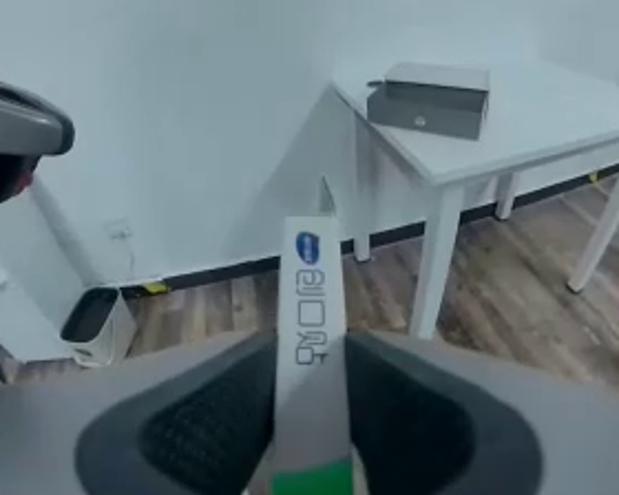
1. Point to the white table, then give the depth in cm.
[578, 122], 59.3cm
